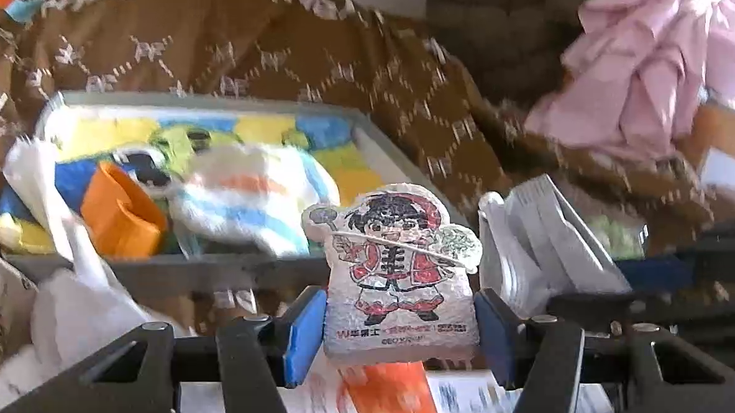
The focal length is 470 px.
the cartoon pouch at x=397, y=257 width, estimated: 5.3 centimeters
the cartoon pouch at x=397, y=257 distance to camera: 17.3 centimeters
